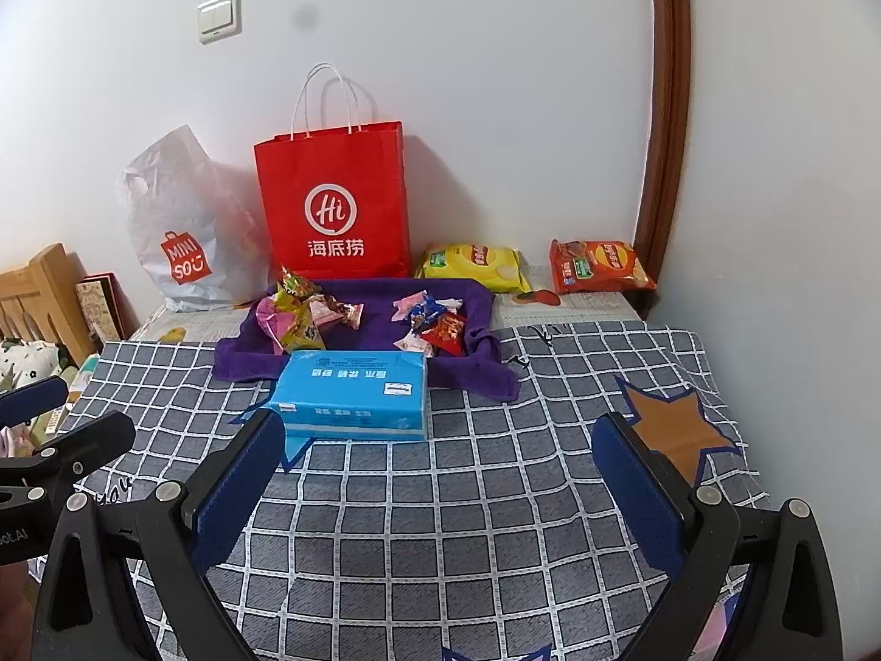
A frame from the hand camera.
(1) Is the width of the blue tissue pack small enough for fingers that open to 40 mm? (yes/no)
Solution: no
(2) If you start at the red paper bag at x=331, y=188 and move toward the purple cloth at x=243, y=358 in the picture, do you go down or up?
Solution: down
(3) Image-space vertical direction of the red paper bag at x=331, y=188 relative to the blue tissue pack: up or down?
Solution: up
